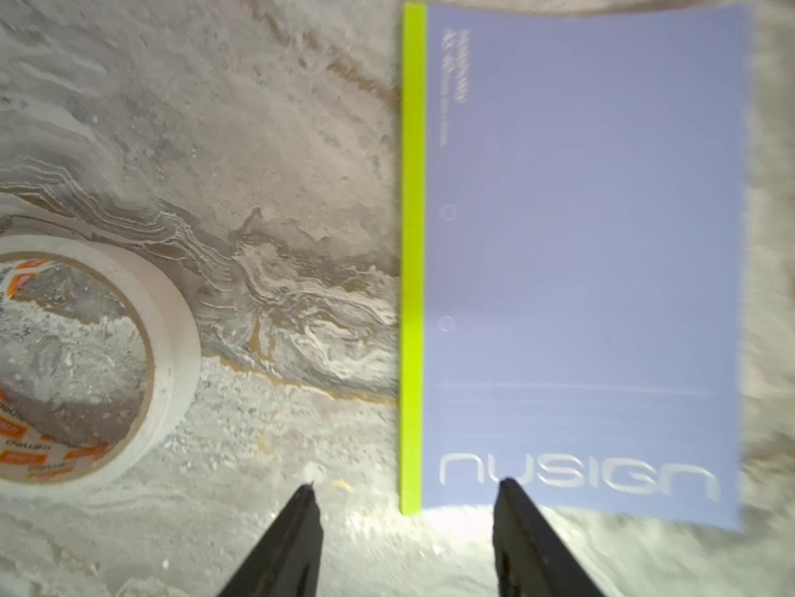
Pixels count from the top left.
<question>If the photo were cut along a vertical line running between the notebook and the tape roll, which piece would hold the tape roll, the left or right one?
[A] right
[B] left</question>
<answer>B</answer>
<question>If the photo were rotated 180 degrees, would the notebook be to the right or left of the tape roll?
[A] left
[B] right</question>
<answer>A</answer>
